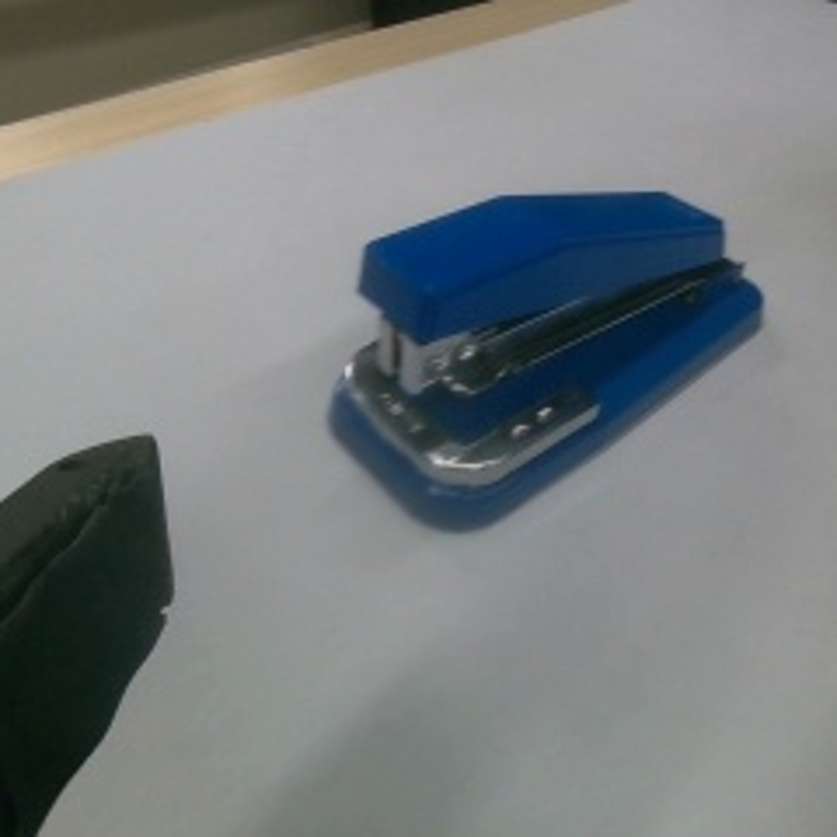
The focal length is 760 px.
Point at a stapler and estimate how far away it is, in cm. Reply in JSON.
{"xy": [566, 301], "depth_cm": 18.0}
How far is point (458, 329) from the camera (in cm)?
15.8
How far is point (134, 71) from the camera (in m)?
1.398
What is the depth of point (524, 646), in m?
0.158
